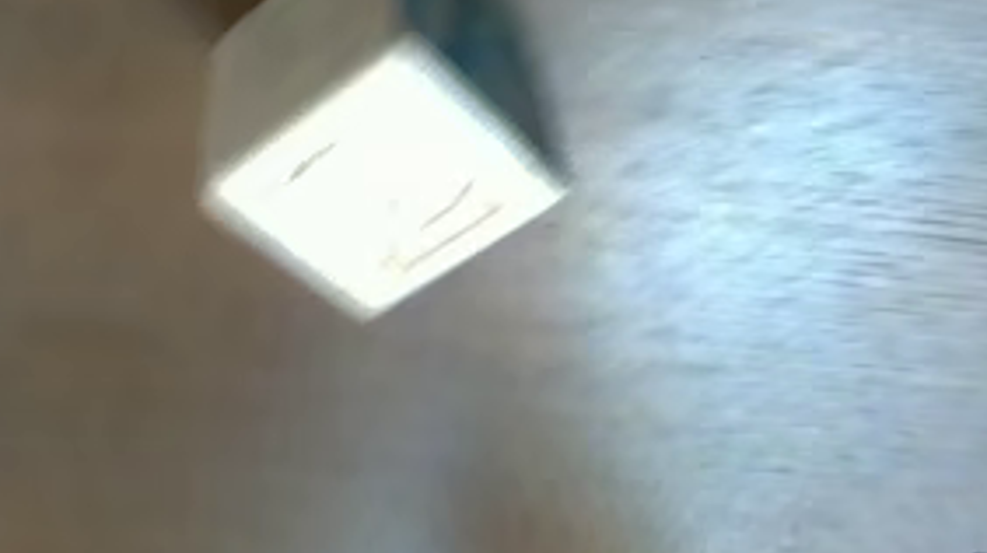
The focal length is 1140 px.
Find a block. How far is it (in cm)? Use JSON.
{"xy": [376, 145], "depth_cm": 12.1}
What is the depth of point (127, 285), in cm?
17.8
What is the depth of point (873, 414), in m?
0.206
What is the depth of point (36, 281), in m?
0.177
